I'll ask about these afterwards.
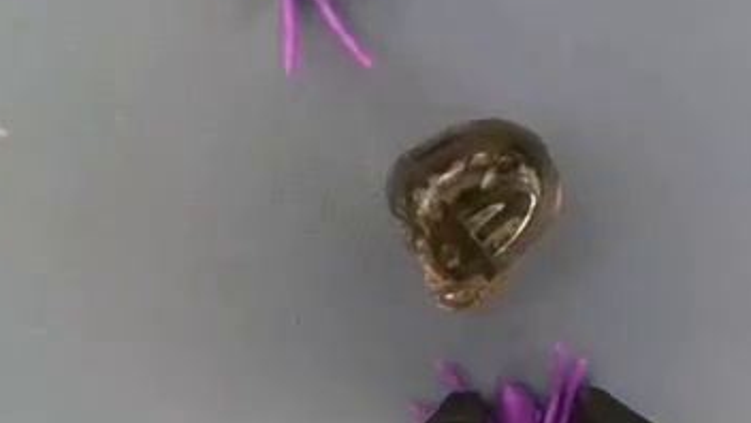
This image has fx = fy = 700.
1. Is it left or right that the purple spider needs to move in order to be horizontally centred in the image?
left
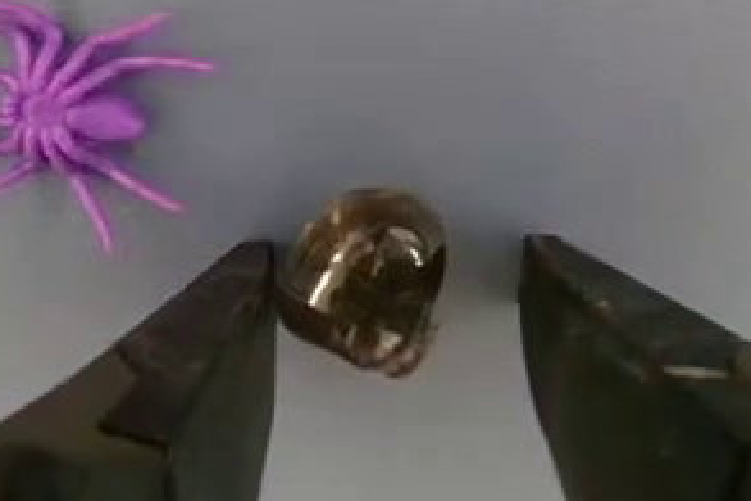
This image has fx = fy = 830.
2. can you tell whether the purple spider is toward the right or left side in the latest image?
left
